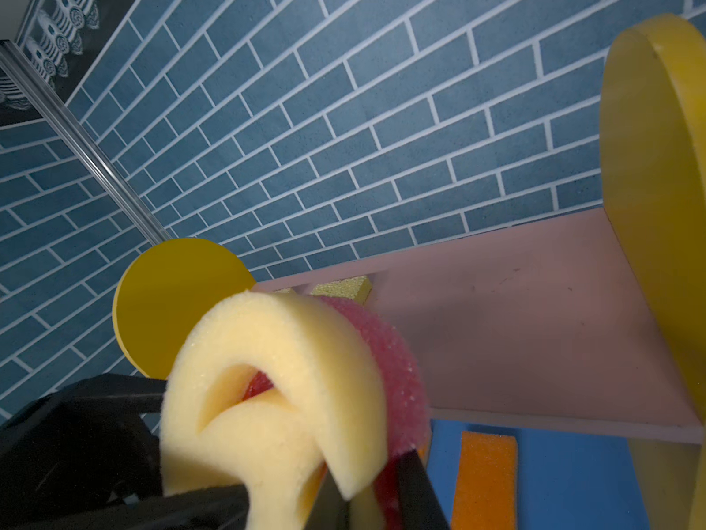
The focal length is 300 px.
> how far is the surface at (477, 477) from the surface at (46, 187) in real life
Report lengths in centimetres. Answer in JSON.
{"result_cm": 92.4}
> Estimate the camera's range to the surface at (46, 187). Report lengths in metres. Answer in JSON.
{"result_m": 0.657}
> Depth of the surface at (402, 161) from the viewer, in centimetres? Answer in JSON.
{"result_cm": 46.4}
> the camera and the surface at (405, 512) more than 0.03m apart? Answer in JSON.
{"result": true}
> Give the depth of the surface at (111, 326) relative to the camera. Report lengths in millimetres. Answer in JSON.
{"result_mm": 690}
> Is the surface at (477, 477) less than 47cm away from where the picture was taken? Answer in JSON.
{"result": true}
